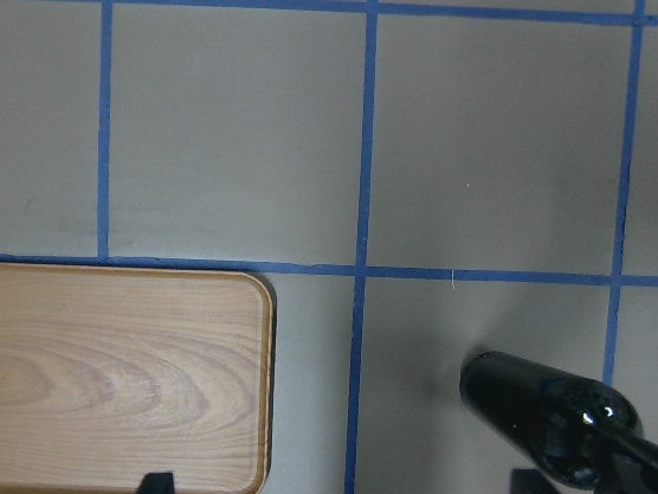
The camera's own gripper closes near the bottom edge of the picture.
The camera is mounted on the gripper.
What's the range from the camera to the tray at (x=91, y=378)? No need to be exact.
Answer:
21 inches
does the gripper need to shift right to line up with the tray
Answer:
no
